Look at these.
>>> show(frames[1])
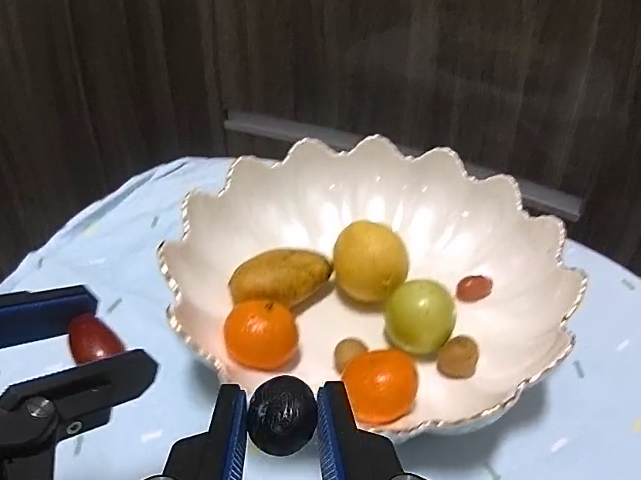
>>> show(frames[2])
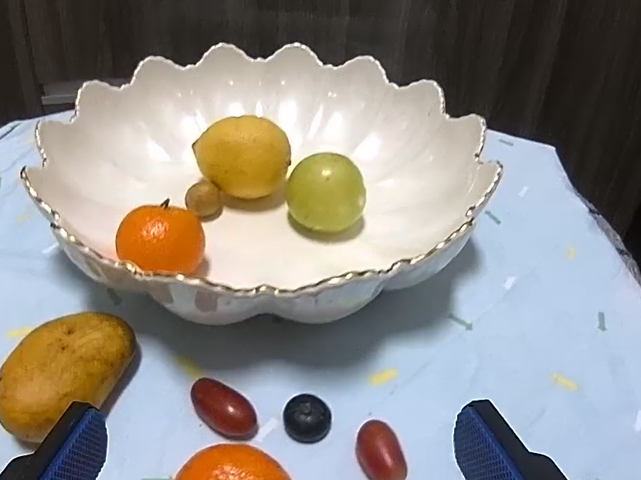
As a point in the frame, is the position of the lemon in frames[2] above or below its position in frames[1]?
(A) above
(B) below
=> A
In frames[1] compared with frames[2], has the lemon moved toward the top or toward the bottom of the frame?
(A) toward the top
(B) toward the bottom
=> B
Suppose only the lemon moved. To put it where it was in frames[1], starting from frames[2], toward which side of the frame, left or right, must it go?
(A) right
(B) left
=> A
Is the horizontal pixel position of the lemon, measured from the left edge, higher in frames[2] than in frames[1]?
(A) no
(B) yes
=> A
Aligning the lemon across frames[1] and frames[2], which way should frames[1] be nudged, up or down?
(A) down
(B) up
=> B
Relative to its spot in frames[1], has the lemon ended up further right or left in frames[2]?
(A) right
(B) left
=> B
